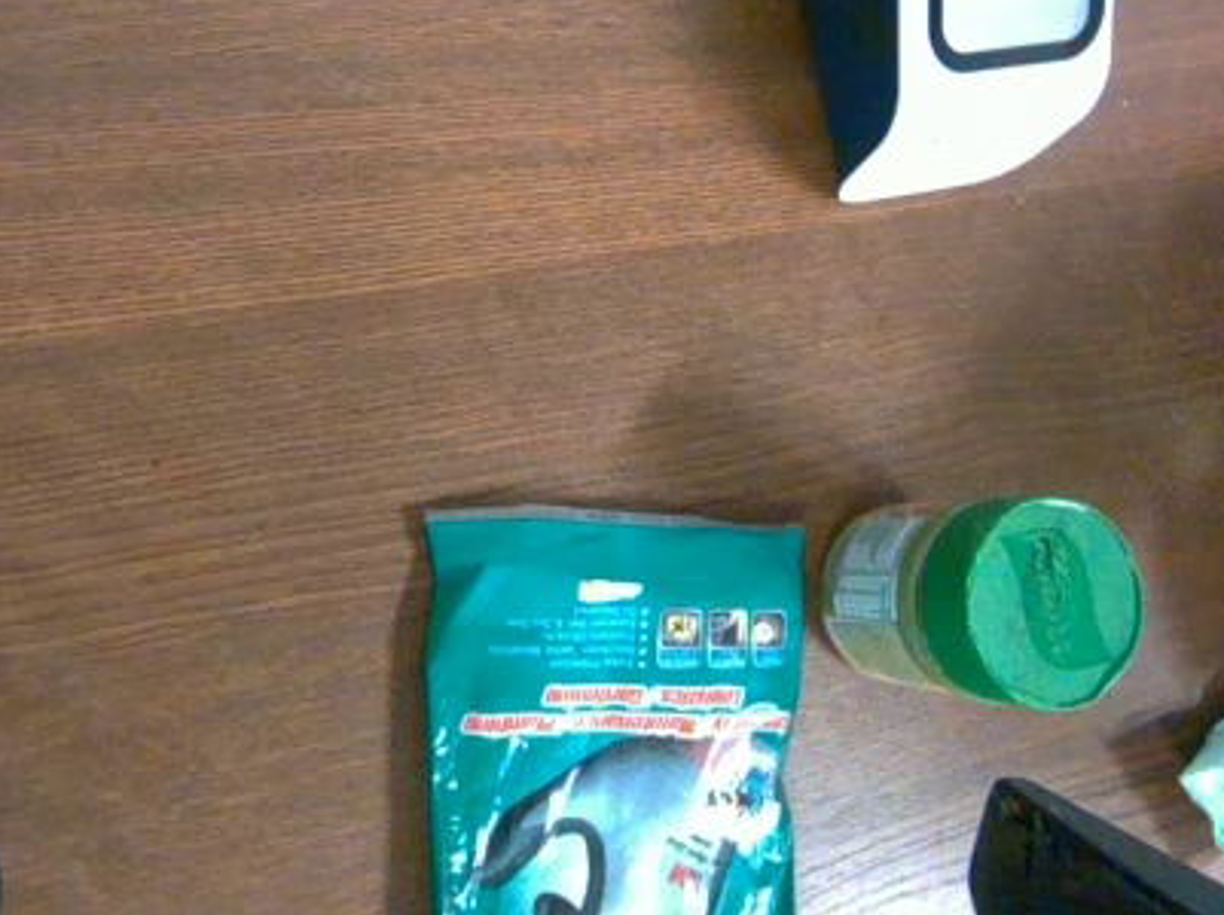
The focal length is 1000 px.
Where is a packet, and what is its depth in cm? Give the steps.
Pixel: (615, 623)
Edges: (431, 773), (779, 773)
Apparent span = 779 − 431 = 348 px
True span ≈ 12.4 cm
Distance = focal length × true span ÷ apparent span = 1000 × 12.4 ÷ 348 = 35.6 cm
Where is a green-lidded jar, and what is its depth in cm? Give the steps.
Pixel: (981, 596)
Edges: (981, 501), (981, 699)
Apparent span = 699 − 501 = 198 px
True span ≈ 6.2 cm
Distance = focal length × true span ÷ apparent span = 1000 × 6.2 ÷ 198 = 31.3 cm
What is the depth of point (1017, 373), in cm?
40.8
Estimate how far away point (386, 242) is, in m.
0.349
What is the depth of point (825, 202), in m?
0.392
